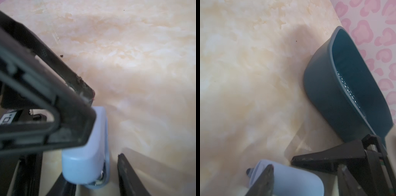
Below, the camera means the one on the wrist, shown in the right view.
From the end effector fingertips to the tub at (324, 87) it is 11.1 cm.
